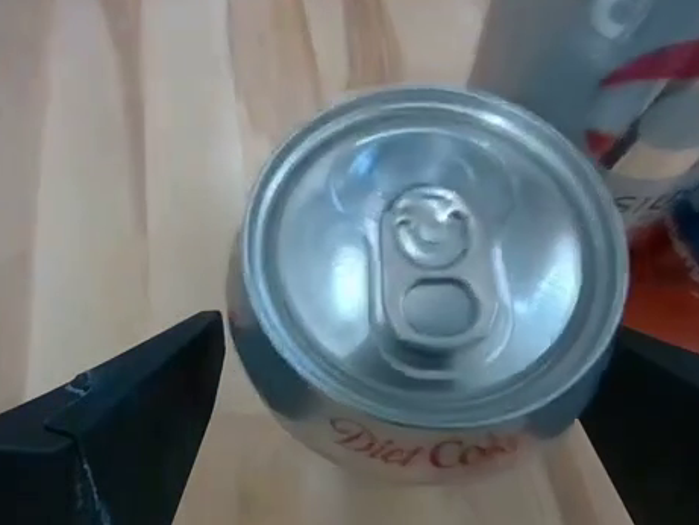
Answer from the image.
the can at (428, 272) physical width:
2.2 in.
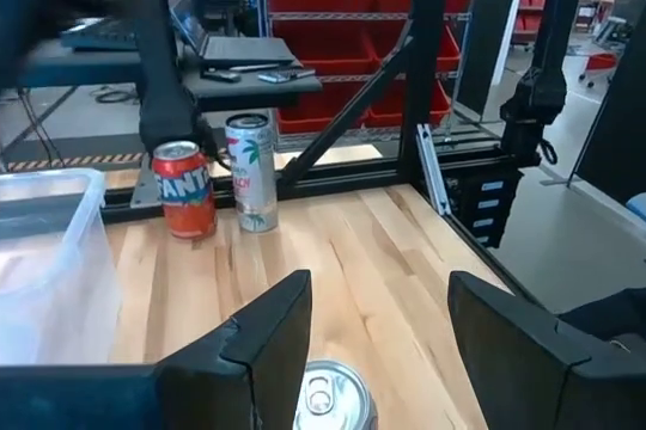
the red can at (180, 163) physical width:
2.5 in.
